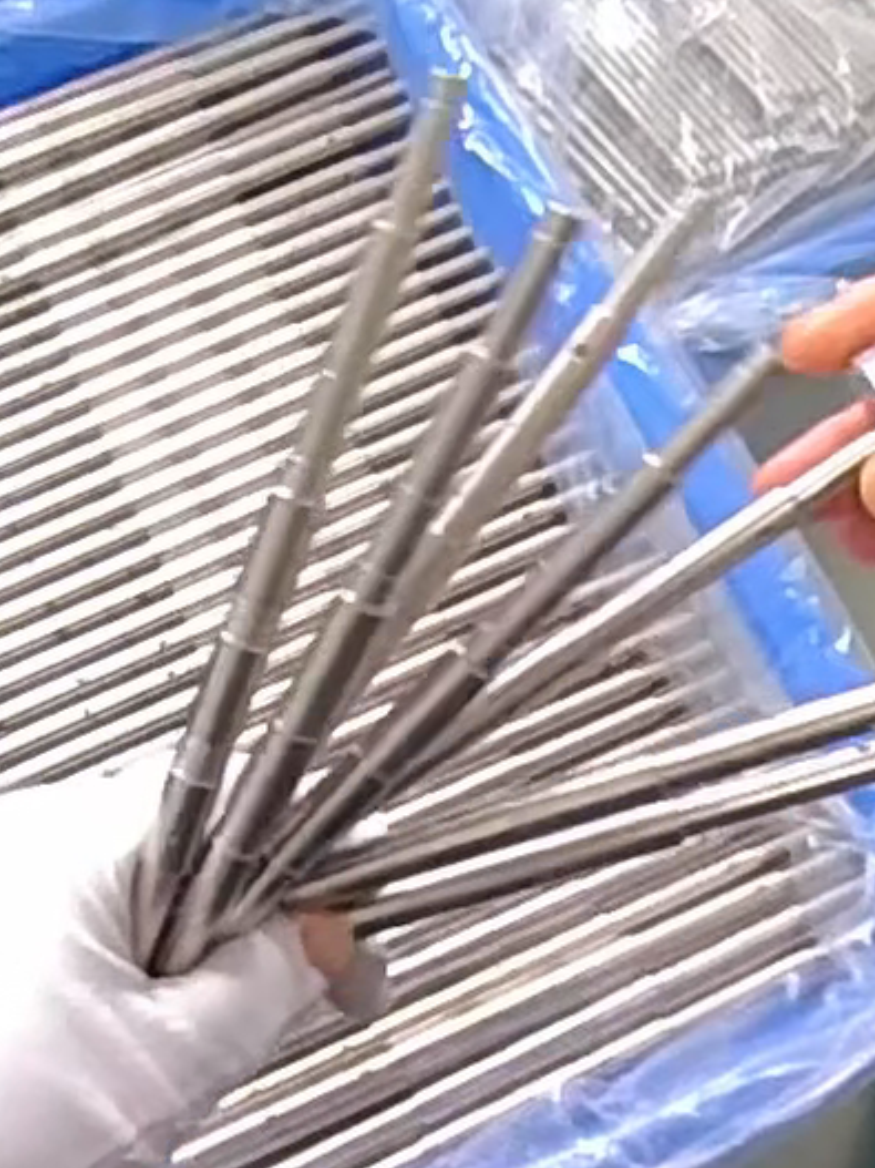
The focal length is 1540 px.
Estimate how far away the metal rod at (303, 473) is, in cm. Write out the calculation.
Edges: (445, 75), (139, 955)
Physical span ≈ 15.1 cm
Span in the image = √((445 - 139)² + (955 - 75)²) = 932 px
Depth = focal length · physical span / span in the image = 1540 · 15.1 / 932 = 25.0 cm
